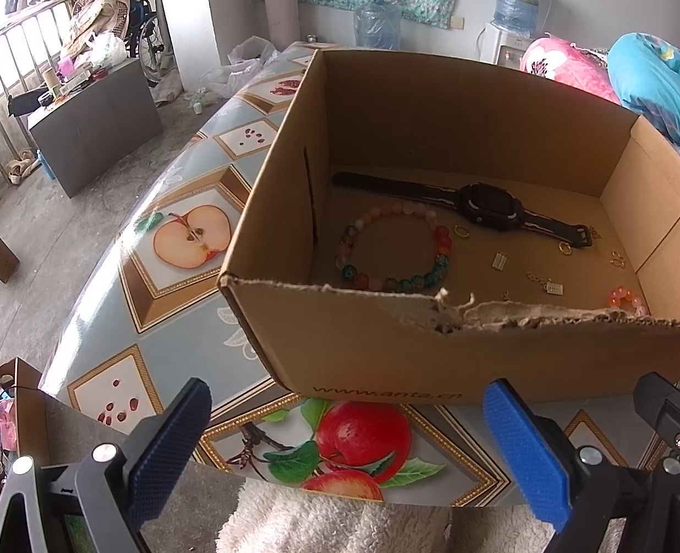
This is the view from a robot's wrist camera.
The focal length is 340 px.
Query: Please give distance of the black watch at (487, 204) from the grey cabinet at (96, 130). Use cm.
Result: 151.6 centimetres.
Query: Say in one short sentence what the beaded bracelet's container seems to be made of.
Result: It seems to be made of brown corrugated cardboard.
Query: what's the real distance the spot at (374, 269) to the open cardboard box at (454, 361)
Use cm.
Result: 12.0 centimetres.
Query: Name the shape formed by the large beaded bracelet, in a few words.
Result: A round ring
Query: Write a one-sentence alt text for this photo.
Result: A gripper faces an open box holding a watch, a beaded bracelet and small trinkets on a fruit-patterned tablecloth.
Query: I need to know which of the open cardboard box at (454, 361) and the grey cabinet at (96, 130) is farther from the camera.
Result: The grey cabinet.
